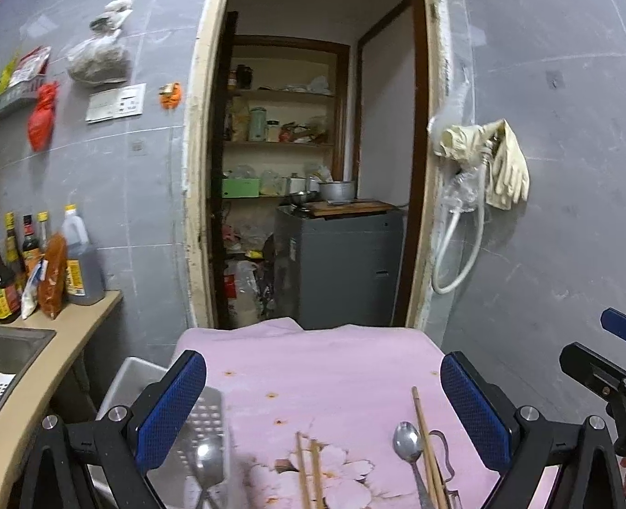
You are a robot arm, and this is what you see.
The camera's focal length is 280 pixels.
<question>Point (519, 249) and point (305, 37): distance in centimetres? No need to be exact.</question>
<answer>198</answer>
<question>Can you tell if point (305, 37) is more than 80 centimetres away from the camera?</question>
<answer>yes</answer>
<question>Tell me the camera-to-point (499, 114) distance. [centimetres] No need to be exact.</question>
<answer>64</answer>
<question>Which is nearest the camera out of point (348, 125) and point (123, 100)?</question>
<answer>point (123, 100)</answer>
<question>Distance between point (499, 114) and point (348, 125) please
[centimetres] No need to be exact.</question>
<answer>133</answer>
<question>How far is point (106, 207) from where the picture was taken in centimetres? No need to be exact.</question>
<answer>59</answer>
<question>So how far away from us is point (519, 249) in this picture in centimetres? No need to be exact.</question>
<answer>63</answer>
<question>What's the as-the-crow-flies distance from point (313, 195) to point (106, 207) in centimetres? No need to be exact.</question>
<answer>103</answer>
